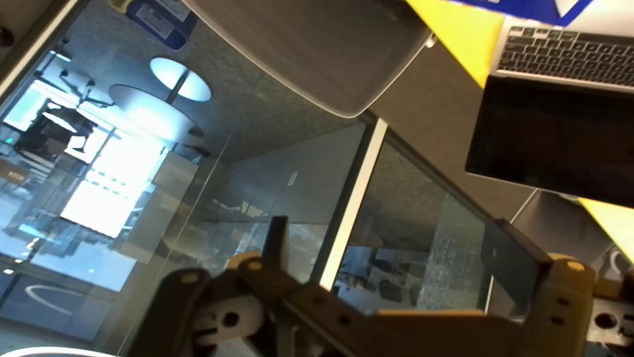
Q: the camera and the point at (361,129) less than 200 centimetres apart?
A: Nope
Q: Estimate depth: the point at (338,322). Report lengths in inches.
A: 3.3 inches
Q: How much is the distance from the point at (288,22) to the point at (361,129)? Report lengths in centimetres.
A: 210.4 centimetres
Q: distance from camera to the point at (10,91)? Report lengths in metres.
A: 1.538 metres
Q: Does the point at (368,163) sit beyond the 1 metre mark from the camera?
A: Yep
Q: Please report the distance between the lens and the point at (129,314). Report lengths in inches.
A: 124.9 inches
